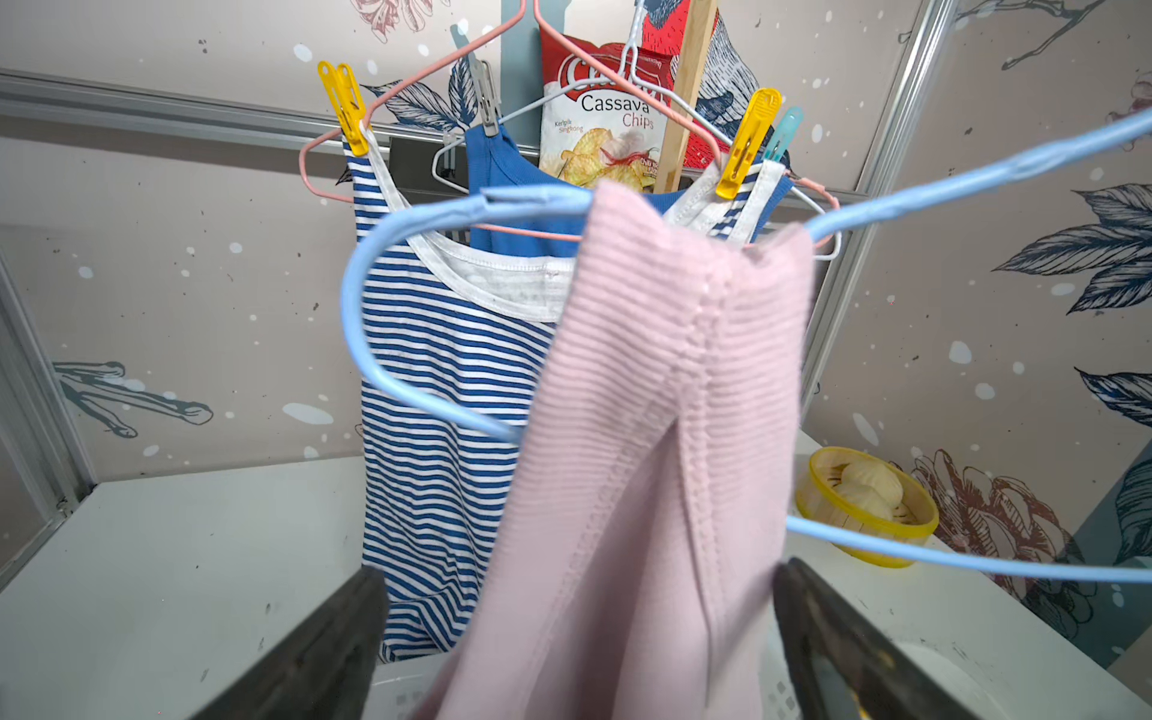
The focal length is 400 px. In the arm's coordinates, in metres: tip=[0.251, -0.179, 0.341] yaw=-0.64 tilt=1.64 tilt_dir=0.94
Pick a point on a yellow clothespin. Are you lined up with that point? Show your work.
Yellow clothespin: at (765, 101)
Where the gripper would land if it went straight down: (573, 580)
Offset right in the picture ~ 0.087 m
Offset up in the picture ~ 0.183 m
Picture right, in the arm's axes = (cos(yaw), sin(yaw)) = (cos(-0.64), sin(-0.64)) = (0.802, -0.597)
Picture up, in the arm's axes = (-sin(yaw), cos(yaw)) = (0.597, 0.802)
Move = offset right * picture right + offset up * picture up = 0.087 * (0.802, -0.597) + 0.183 * (0.597, 0.802) = (0.179, 0.095) m
New position = tip + move = (0.251, -0.179) + (0.179, 0.095) = (0.430, -0.084) m
Distance to move = sqrt(0.179**2 + 0.095**2) = 0.203 m
Lined up (within 0.02 m)? 0.203 >= 0.02, so no
